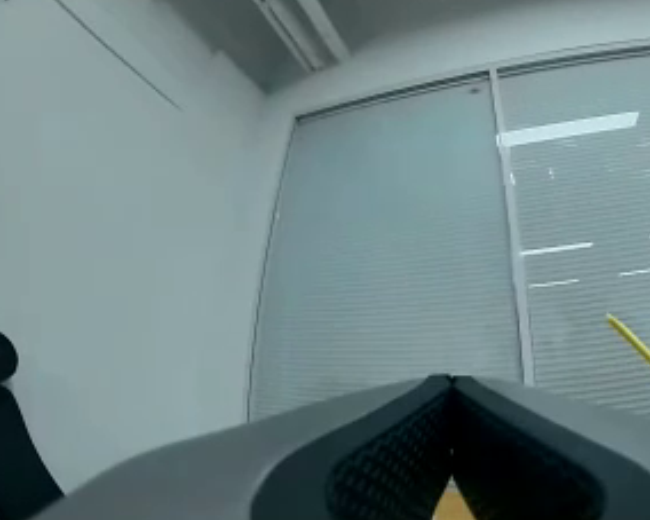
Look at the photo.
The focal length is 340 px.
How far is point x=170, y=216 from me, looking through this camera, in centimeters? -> 147 centimetres
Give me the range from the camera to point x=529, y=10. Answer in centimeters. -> 121 centimetres
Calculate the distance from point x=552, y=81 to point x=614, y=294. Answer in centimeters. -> 91 centimetres
